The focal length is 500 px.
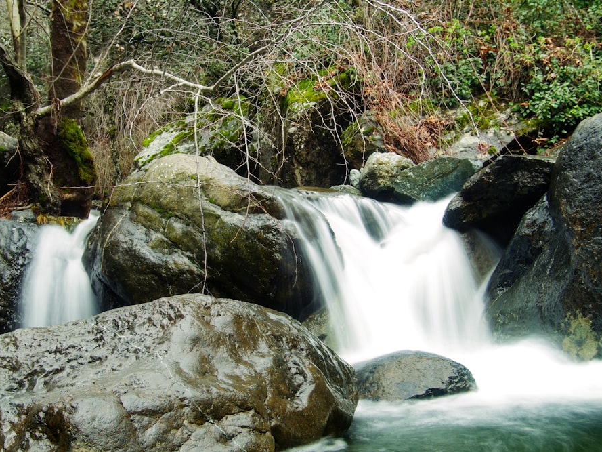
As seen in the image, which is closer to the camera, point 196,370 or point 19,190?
point 196,370

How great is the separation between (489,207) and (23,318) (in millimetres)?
5070

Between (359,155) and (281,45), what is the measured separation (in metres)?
4.24

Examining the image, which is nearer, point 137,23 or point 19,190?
point 19,190

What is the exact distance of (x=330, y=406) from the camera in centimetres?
300

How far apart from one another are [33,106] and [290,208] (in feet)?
11.5

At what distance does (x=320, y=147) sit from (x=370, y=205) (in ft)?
7.39

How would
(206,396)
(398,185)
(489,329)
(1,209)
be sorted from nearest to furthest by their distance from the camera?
(206,396) → (489,329) → (1,209) → (398,185)

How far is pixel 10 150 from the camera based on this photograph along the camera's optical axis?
6596mm

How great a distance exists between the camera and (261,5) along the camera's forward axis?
10.9 m

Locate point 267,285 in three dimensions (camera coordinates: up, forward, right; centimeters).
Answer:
(-56, 477, -31)

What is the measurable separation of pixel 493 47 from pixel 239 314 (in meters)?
7.77

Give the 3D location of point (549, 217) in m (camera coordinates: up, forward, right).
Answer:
(0.08, 4.82, 2.38)

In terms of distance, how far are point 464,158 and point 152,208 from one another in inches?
182

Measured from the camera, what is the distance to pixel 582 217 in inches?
166

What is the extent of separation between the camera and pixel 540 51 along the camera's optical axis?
8506 millimetres

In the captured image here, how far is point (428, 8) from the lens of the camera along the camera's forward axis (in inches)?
366

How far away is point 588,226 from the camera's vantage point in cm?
414

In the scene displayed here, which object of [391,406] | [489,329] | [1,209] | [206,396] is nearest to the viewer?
[206,396]

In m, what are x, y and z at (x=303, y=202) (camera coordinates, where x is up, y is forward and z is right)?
(0.27, 5.87, 0.02)

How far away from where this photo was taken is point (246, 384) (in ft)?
8.91

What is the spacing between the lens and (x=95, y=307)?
203 inches

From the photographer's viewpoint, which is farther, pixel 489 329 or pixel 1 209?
pixel 1 209
